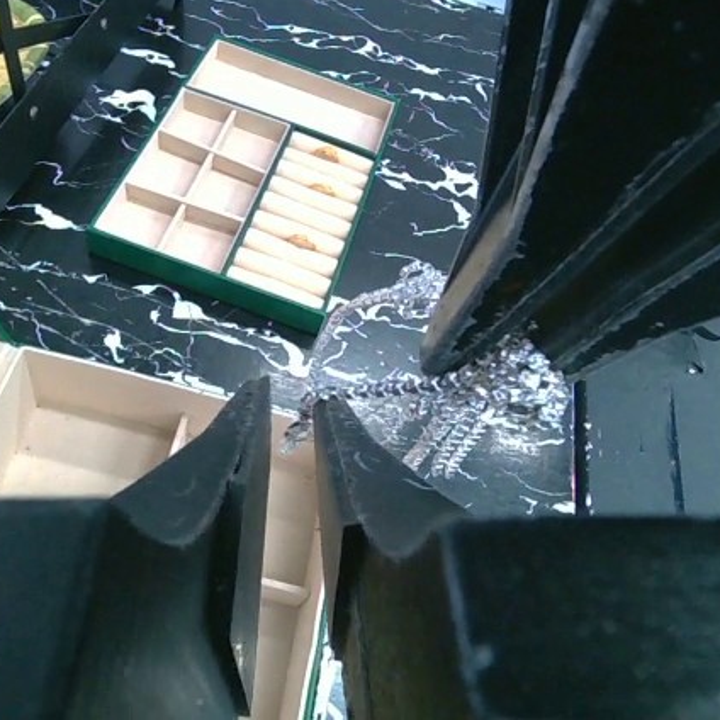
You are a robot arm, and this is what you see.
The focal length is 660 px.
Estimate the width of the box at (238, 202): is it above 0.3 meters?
No

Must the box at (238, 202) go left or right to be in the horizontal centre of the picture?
right

